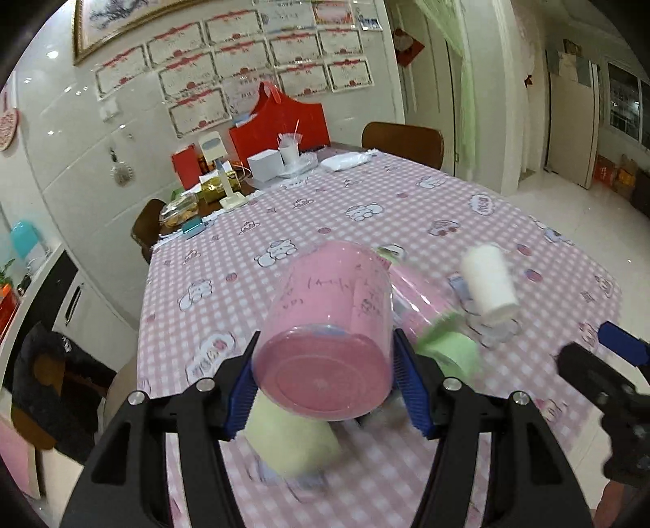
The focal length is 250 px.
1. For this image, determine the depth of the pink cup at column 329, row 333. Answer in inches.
It's roughly 3.0 in from the lens.
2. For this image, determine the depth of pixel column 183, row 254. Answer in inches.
It's roughly 21.4 in from the lens.
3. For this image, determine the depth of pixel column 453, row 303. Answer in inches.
It's roughly 12.0 in from the lens.
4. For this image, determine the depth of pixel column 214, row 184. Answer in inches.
It's roughly 29.3 in from the lens.
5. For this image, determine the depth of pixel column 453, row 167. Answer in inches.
It's roughly 80.3 in from the lens.
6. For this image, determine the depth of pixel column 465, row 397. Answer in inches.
It's roughly 2.5 in from the lens.
